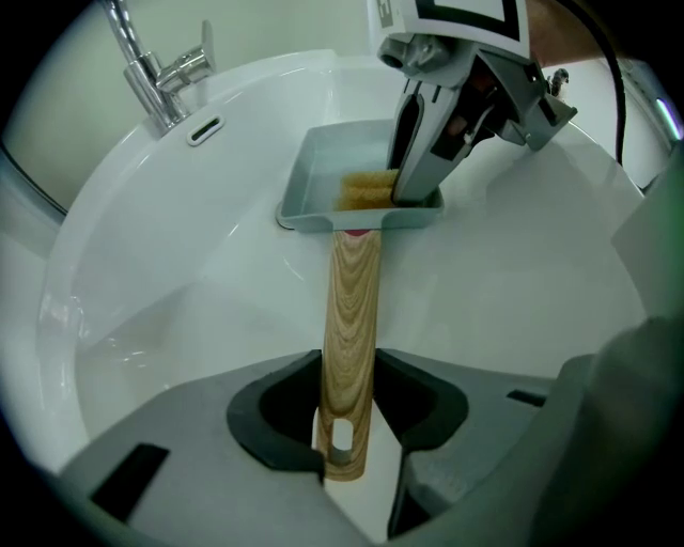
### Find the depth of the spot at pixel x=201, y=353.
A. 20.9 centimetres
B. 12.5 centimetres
B

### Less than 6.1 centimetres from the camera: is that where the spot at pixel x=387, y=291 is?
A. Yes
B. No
B

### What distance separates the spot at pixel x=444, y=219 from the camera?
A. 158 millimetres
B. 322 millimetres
A

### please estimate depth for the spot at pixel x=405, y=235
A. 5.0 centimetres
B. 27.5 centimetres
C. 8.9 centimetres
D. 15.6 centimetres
D

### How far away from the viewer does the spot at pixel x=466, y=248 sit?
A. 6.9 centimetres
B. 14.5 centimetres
B

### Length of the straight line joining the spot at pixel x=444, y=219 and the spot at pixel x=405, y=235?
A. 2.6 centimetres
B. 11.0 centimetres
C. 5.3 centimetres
C

